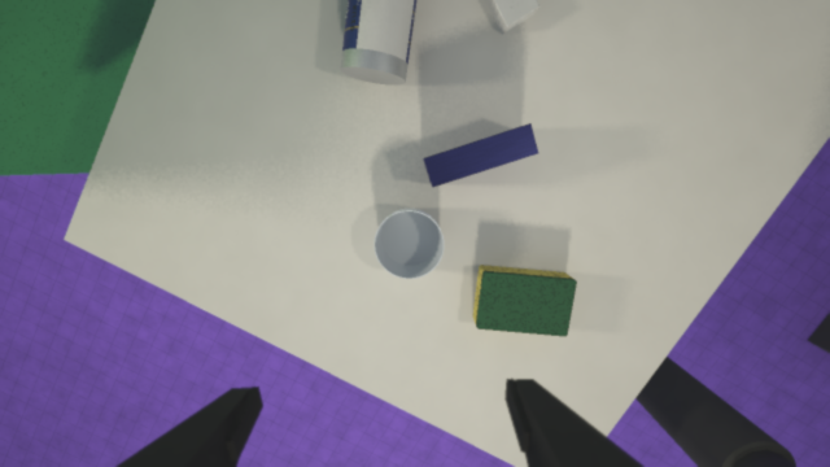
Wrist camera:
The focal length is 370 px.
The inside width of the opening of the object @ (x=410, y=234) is 0.068 m.
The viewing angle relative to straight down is 11°.
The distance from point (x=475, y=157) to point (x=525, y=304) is 0.165 m.
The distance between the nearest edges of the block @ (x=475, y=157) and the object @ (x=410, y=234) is 0.027 m.
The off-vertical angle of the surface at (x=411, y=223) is 90°.
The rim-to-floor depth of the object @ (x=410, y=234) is 0.038 m.
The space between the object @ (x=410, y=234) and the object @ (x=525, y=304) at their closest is 0.048 m.
